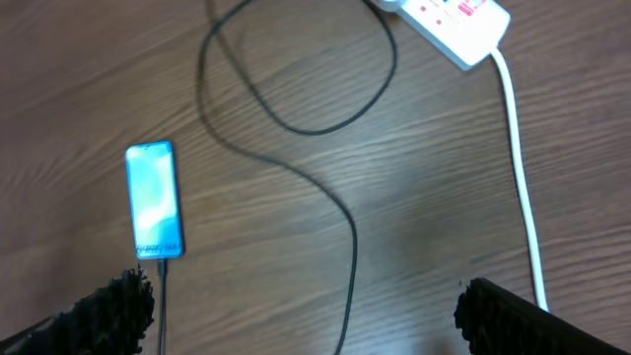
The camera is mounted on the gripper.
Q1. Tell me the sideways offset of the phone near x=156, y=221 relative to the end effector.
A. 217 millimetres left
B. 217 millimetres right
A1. A

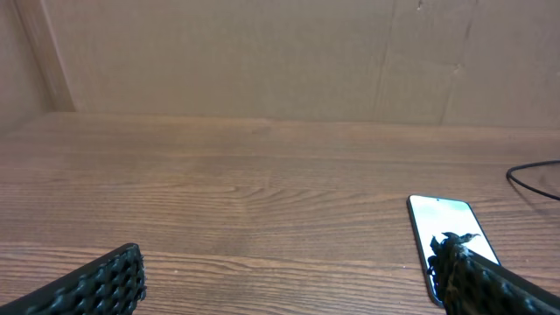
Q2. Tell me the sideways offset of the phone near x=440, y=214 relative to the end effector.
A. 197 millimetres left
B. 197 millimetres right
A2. B

